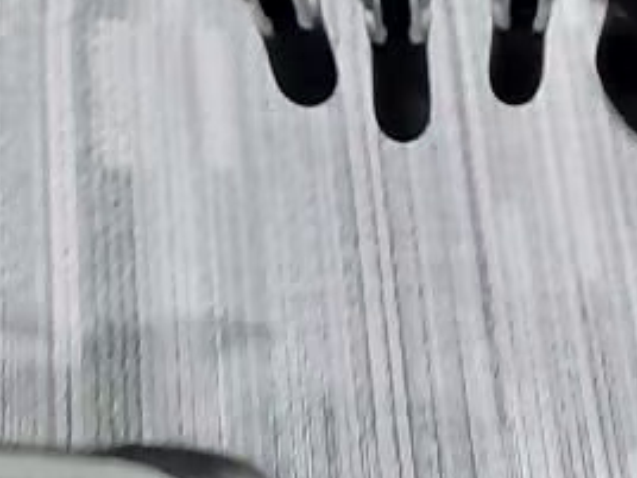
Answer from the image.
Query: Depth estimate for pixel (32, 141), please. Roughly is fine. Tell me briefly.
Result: The camera is 53 cm from pixel (32, 141).
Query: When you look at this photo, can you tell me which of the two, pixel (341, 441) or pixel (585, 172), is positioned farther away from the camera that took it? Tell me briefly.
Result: That would be pixel (585, 172).
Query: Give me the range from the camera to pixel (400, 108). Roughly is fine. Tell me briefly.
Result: The camera is 17 cm from pixel (400, 108).
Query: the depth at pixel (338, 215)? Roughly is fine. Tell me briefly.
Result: 56 cm from the camera.
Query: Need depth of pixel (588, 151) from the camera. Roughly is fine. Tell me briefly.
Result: Looks like 63 cm.
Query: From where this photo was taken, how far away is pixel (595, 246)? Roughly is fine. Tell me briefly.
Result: Its depth is about 61 cm.
